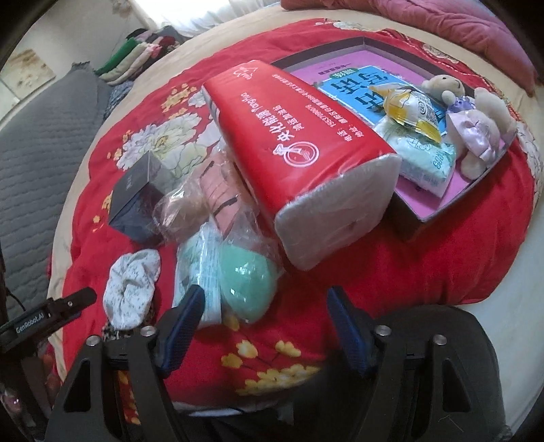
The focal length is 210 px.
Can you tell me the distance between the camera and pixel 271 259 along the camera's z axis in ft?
0.426

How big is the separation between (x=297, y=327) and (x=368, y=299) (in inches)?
2.31

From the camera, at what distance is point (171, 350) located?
0.216 feet

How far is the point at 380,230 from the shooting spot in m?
0.148

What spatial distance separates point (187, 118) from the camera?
0.317m

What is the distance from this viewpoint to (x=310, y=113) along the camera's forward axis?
0.099 metres

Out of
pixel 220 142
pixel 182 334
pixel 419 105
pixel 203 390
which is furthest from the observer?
pixel 220 142

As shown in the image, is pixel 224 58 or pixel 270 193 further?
pixel 224 58

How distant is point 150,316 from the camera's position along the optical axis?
0.575 feet

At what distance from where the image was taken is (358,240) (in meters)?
0.152

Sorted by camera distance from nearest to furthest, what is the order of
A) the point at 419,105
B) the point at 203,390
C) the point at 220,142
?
1. the point at 419,105
2. the point at 203,390
3. the point at 220,142

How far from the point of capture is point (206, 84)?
6.17 inches

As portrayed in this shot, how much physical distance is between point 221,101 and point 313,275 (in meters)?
0.150

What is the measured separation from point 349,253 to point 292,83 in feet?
0.431

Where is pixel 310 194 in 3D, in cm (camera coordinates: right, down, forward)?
(1.7, -1.5, 8.0)

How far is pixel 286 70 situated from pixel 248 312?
0.330m

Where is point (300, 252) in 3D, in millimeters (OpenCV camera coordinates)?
(19, 11, 120)

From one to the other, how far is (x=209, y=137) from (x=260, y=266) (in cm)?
20.7

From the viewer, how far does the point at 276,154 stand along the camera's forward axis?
0.303ft

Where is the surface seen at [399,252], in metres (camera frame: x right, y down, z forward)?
(0.102, 0.015, 0.140)

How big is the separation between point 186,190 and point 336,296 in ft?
0.505

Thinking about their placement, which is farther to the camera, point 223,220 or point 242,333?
point 223,220

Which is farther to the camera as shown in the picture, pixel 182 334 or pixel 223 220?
pixel 223 220
